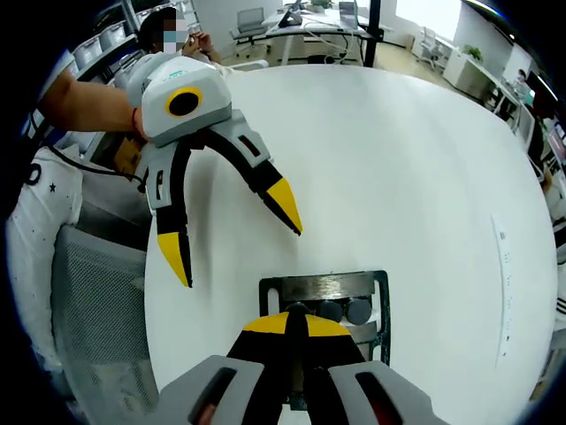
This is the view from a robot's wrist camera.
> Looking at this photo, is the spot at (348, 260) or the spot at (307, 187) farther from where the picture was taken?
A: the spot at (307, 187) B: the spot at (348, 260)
A
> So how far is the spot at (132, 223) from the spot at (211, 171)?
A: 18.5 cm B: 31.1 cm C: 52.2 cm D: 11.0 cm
A
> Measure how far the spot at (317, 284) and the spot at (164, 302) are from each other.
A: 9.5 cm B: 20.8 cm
B
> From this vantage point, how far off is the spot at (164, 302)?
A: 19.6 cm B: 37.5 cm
A
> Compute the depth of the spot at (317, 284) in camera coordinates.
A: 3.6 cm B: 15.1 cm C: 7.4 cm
B
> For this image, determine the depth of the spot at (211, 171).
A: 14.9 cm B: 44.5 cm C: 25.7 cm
C
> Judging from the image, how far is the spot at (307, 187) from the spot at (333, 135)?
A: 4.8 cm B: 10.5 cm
B
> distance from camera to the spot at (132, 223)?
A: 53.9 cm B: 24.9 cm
B
